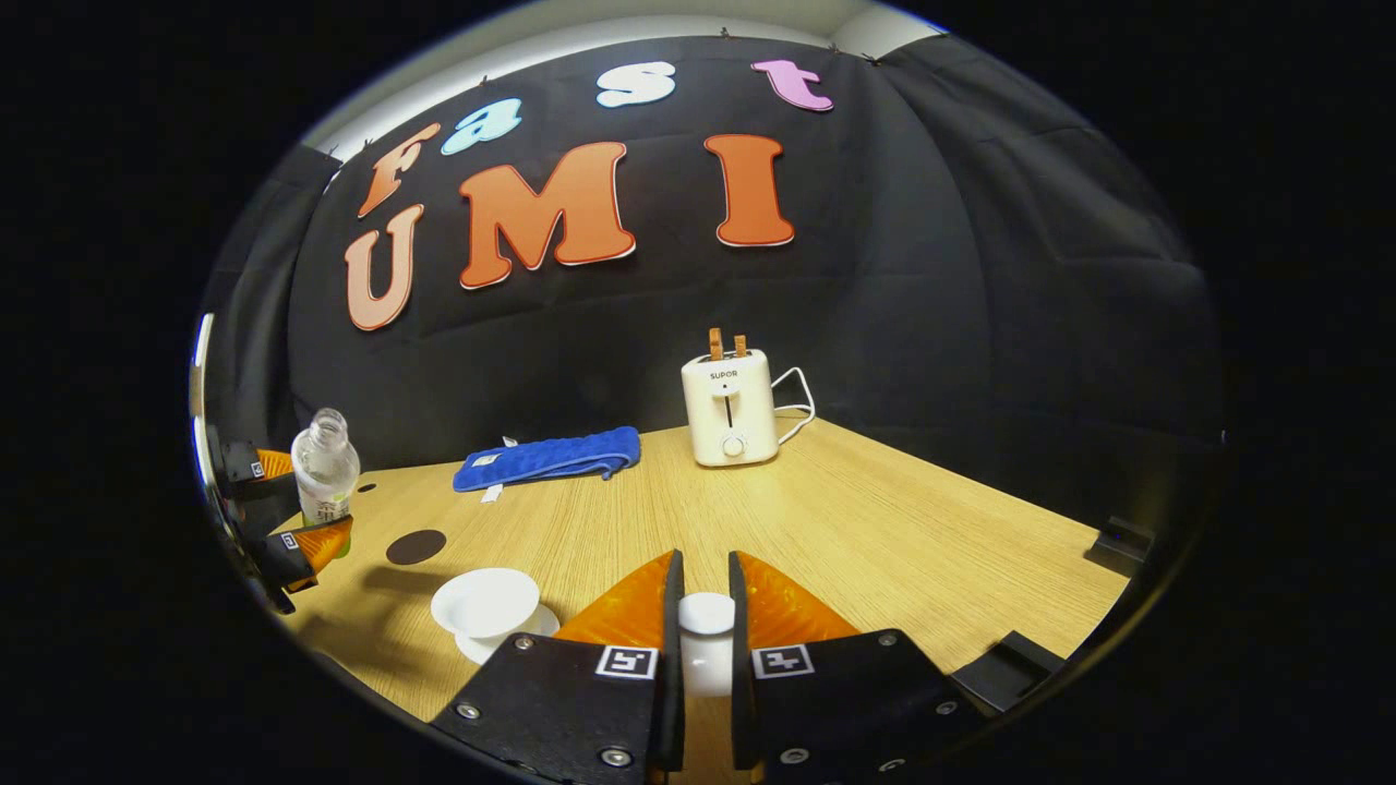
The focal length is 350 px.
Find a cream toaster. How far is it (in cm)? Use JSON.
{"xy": [729, 409], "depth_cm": 47.9}
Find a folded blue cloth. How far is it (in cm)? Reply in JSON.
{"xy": [540, 458], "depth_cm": 55.9}
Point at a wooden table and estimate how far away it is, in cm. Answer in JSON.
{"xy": [873, 533], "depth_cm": 26.5}
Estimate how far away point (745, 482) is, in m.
0.440
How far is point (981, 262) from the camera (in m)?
0.515
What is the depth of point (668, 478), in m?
0.493
